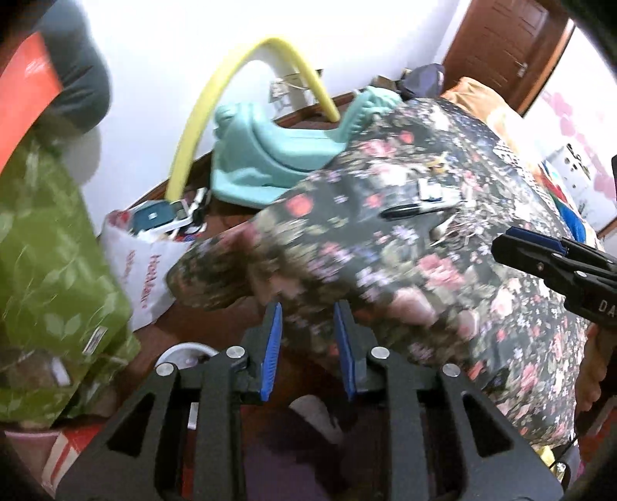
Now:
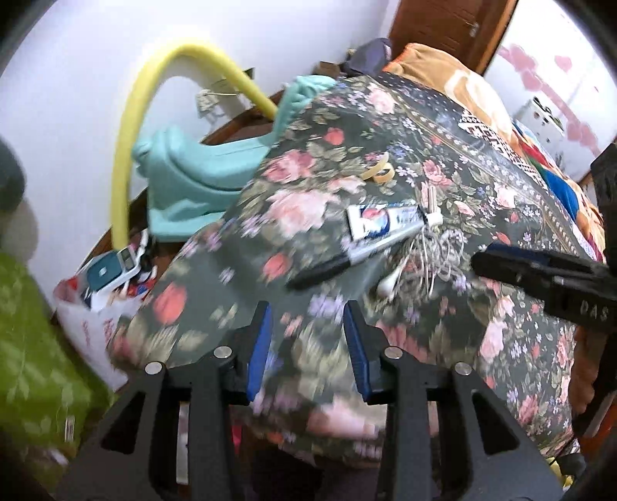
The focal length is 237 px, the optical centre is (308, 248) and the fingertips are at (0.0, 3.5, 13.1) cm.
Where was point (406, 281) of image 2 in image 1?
[451, 234]
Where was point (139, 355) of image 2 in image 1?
[265, 235]
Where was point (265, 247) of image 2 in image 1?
[369, 188]
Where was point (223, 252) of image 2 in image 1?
[339, 184]
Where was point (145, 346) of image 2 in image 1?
[275, 228]
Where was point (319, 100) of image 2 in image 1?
[398, 109]
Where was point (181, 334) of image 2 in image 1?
[309, 225]
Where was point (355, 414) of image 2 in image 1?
[423, 300]
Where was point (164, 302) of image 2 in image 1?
[295, 203]
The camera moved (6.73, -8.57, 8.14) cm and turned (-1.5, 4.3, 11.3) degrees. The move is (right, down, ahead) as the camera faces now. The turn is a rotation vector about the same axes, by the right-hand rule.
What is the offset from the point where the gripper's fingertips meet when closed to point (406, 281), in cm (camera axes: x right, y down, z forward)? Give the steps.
In image 1: (451, 234)
Lens distortion: too large to triangulate
Depth by eye: about 19.6 cm
Right of the camera: about 8.7 cm
Down from the camera: about 3.0 cm
Offset = (right, down, depth) - fingertips = (8.7, 3.0, 19.6) - (0.0, 3.5, 13.1) = (8.7, -0.5, 6.5) cm
Between the fingers? no
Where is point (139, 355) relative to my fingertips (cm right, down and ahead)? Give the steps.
In image 1: (265, 235)
Lens distortion: too large to triangulate
Depth by eye: about 12.9 cm
Right of the camera: about -12.6 cm
Down from the camera: about 8.0 cm
Offset = (right, down, depth) - fingertips = (-12.6, 8.0, 12.9) - (0.0, 3.5, 13.1) = (-12.6, 4.5, -0.2) cm
Between the fingers? no
